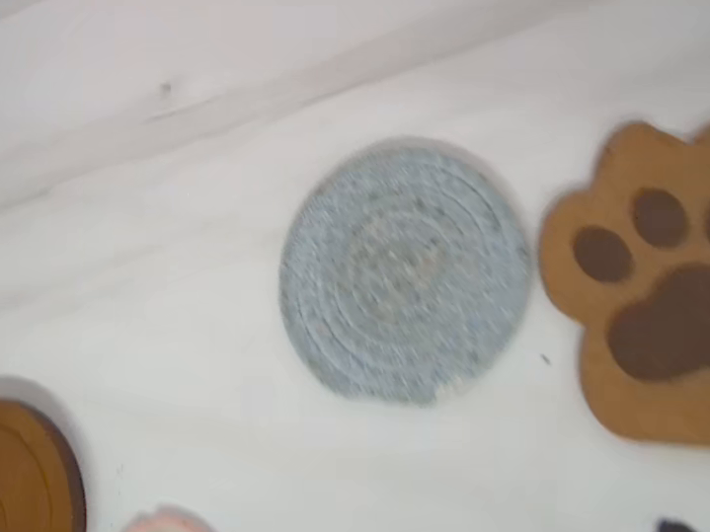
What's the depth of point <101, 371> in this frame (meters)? The camera is 0.311 m from point <101, 371>.
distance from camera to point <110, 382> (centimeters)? Close to 30.9 cm.
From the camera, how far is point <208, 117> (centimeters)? It's about 32.7 cm away.
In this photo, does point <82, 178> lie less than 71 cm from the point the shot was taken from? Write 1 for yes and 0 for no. 1
